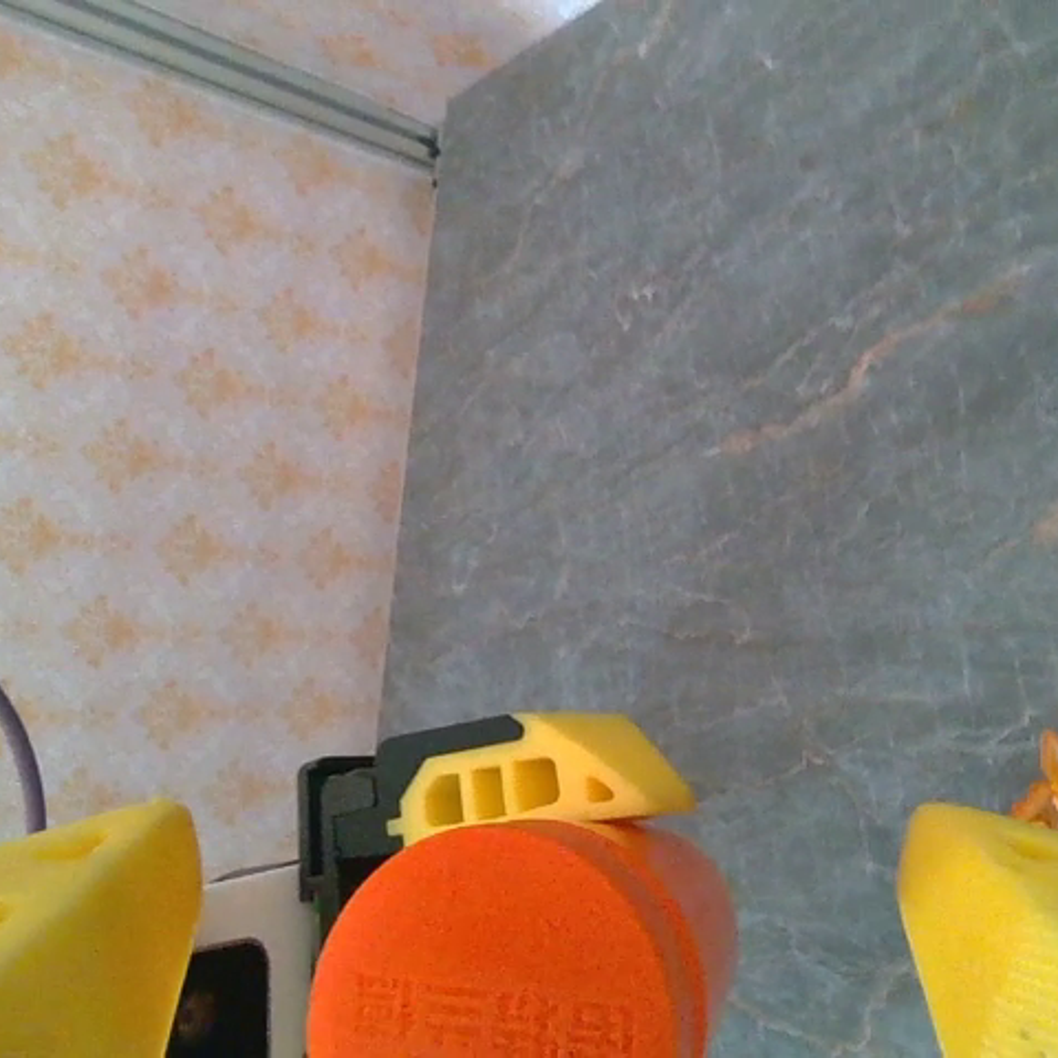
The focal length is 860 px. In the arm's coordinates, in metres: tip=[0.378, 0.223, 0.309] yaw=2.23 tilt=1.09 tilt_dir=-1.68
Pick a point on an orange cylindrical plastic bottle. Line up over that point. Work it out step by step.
Orange cylindrical plastic bottle: at (508, 937)
Going straight down, the gripper lands: right of the image
Offset right in the image ≈ -0.019 m
Offset up in the image ≈ -0.015 m
Image right, in the arm's axes = (cos(yaw), sin(yaw)) = (cos(2.23), sin(2.23)) = (-0.612, 0.790)
Image up, in the arm's axes = (-sin(yaw), cos(yaw)) = (-0.790, -0.612)
Move = offset right × image right + offset up × image up = -0.019 × (-0.612, 0.790) + (-0.015) × (-0.790, -0.612) = (0.023, -0.006) m
New position = tip + move = (0.378, 0.223) + (0.023, -0.006) = (0.401, 0.217) m
Distance to move = √(0.023² + (-0.006)²) = 0.024 m
Lined up before the move (within 0.02 m)? 0.024 ≥ 0.02, so no
